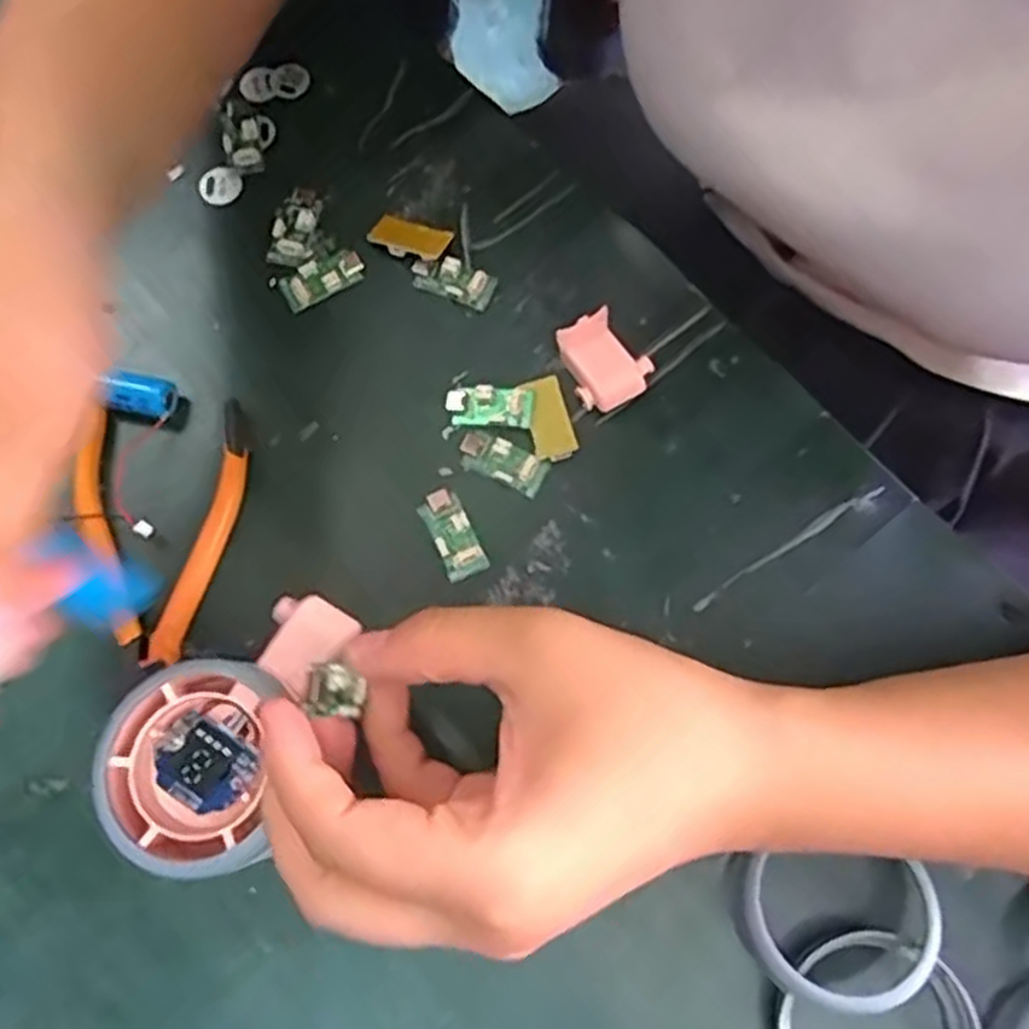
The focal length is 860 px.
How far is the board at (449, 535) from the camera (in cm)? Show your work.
Edges: (432, 492), (471, 576)
Real size ≈ 3.3 cm
Apparent size = √((471 − 432)² + (576 − 492)²) = 93 px
Distance from the camera = focal length × real size ÷ apparent size = 860 × 3.3 ÷ 93 = 30.5 cm
